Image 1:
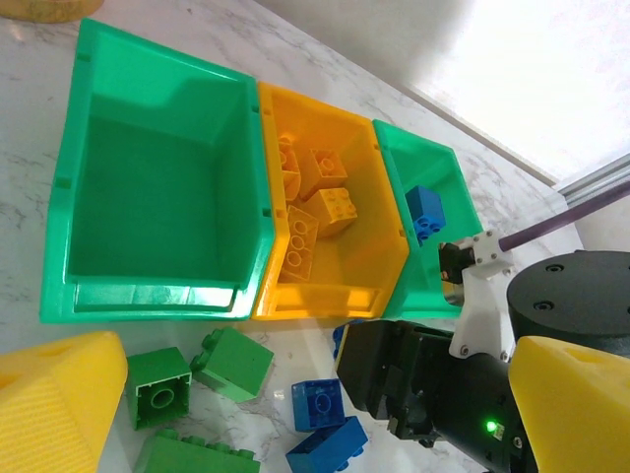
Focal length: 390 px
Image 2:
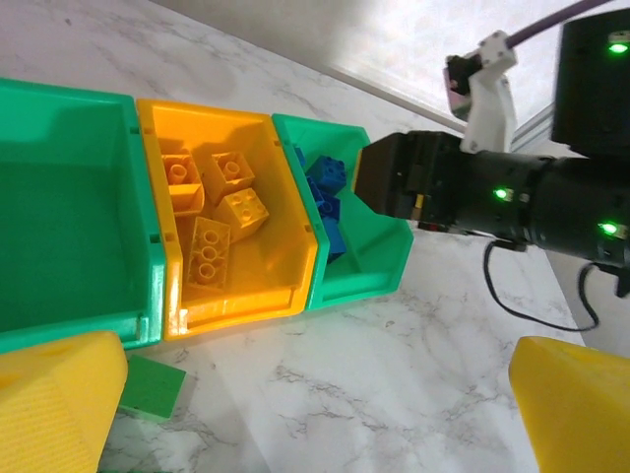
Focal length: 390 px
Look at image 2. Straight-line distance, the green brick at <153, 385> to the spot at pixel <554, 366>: two hundred forty-three millimetres.
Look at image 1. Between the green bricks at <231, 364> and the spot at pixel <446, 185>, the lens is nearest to the green bricks at <231, 364>.
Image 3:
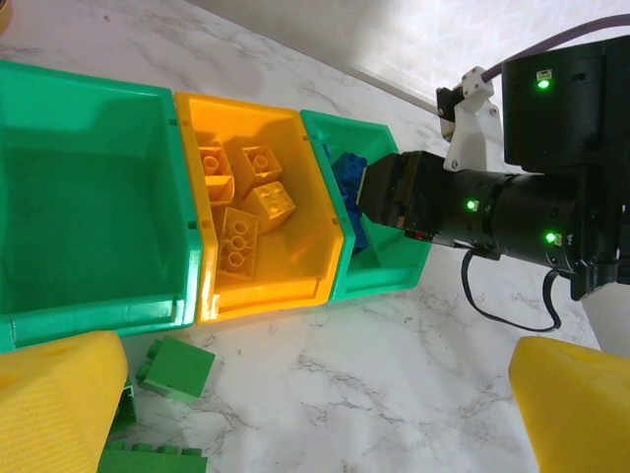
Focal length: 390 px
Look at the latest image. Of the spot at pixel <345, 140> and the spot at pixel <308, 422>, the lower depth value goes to the spot at pixel <308, 422>.
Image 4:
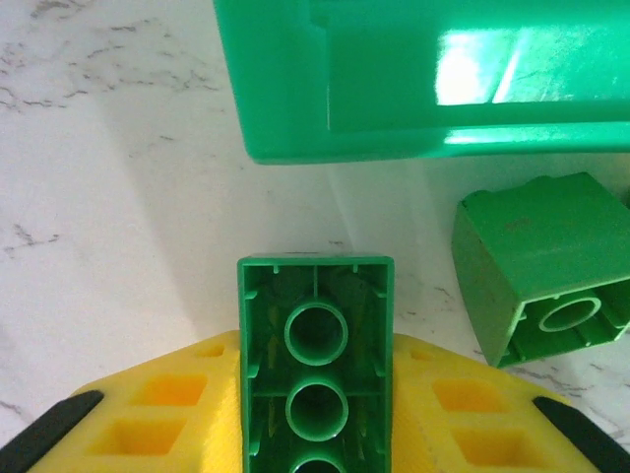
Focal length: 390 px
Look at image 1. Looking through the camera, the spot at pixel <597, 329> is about one hundred seventeen millimetres away.
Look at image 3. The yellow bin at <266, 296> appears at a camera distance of three hundred eight millimetres.
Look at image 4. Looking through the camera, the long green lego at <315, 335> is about ninety-one millimetres away.
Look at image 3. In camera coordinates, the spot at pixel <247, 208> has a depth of three hundred sixty millimetres.
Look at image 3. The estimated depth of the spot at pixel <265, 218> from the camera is three hundred fifty millimetres.
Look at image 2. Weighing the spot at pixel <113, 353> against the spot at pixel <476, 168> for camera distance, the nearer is the spot at pixel <113, 353>.
